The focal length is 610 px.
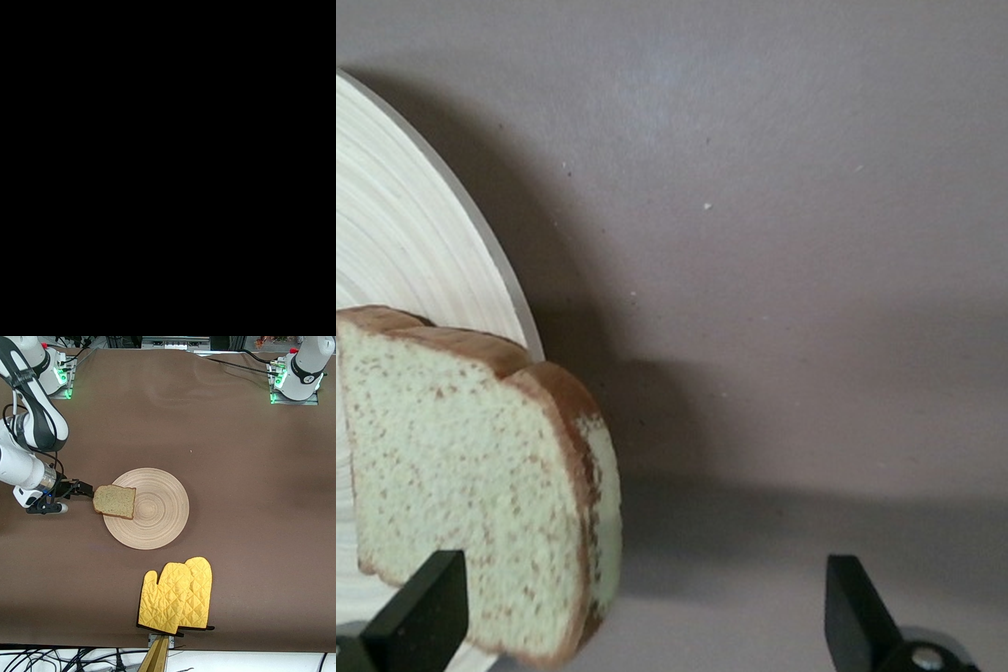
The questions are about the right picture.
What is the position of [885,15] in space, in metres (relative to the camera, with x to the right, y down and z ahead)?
(0.066, -0.099, 0.187)

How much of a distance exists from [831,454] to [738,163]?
109mm

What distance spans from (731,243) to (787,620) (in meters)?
0.149

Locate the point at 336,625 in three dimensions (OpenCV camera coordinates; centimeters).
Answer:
(-16.3, 14.1, 29.8)

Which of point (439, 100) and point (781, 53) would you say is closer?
point (781, 53)

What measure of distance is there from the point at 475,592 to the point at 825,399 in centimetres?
14.0

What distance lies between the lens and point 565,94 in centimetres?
23.0

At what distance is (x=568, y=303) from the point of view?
247 mm

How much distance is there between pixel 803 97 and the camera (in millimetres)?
200

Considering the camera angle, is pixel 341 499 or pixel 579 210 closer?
pixel 579 210

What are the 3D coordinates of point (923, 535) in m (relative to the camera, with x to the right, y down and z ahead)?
(0.089, 0.071, 0.212)

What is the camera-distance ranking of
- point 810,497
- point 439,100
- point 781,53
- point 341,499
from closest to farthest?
point 781,53 → point 810,497 → point 439,100 → point 341,499

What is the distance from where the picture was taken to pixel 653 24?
0.213 metres

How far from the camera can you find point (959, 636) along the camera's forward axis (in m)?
0.214

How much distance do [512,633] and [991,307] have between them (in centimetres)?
19.0

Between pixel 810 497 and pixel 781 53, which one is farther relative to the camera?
pixel 810 497

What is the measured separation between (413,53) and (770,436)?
0.688 feet

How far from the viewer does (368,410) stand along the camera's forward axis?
0.239m

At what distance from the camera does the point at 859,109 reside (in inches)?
7.66

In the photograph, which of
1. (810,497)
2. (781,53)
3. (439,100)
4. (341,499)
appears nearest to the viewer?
(781,53)

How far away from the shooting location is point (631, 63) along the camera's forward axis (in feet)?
0.717

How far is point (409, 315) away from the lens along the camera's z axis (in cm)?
24.8

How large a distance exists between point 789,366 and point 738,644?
0.120 m
